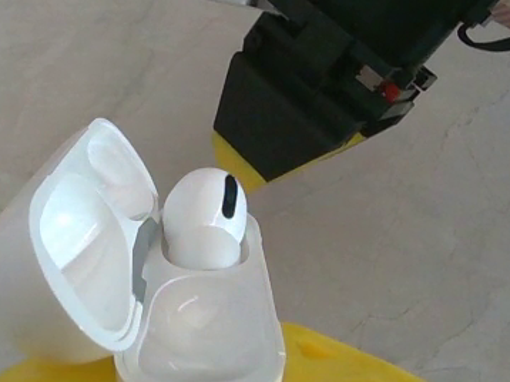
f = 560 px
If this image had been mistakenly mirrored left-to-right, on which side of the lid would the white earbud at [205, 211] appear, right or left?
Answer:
left
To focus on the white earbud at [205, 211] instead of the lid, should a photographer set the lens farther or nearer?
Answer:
farther
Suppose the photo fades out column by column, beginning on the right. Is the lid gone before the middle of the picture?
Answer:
no
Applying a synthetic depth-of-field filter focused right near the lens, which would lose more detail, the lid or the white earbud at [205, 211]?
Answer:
the white earbud
